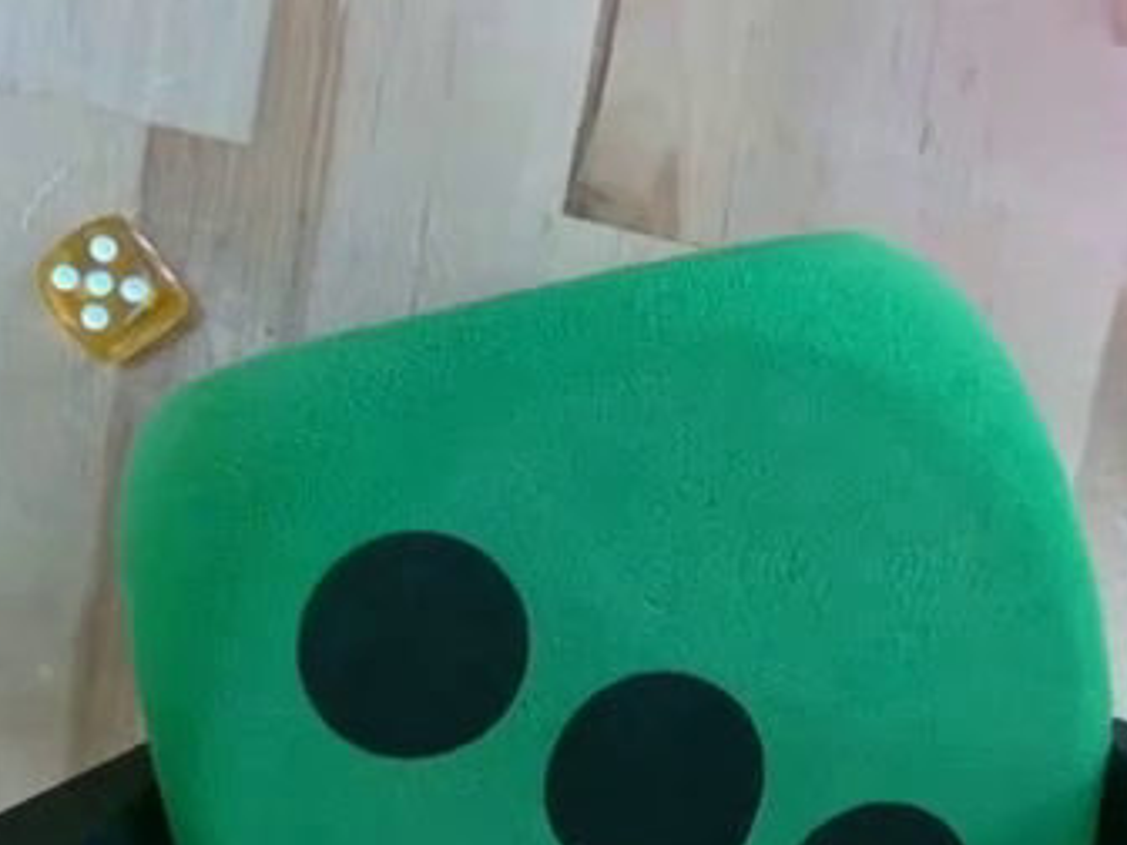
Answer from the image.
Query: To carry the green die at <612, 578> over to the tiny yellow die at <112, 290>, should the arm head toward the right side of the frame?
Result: no
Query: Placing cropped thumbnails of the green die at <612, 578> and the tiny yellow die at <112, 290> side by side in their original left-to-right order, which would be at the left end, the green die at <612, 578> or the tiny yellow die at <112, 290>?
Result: the tiny yellow die
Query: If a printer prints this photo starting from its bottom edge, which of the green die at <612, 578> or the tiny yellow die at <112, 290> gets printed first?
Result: the green die
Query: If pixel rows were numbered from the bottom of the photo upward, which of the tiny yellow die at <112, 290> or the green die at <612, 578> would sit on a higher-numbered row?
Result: the tiny yellow die
